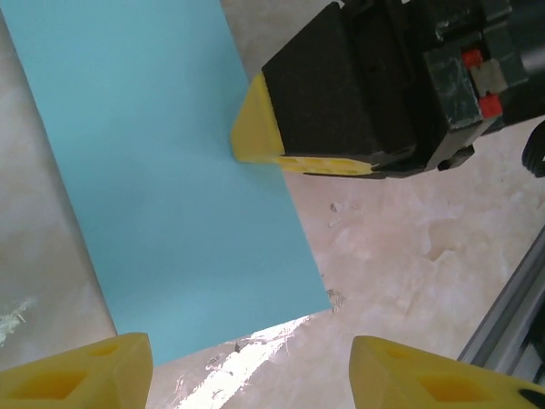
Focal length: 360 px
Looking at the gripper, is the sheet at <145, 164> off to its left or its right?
left
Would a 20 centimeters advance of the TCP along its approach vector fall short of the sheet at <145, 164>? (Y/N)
N.
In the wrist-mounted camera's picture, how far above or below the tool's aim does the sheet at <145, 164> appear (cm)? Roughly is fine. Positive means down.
-2
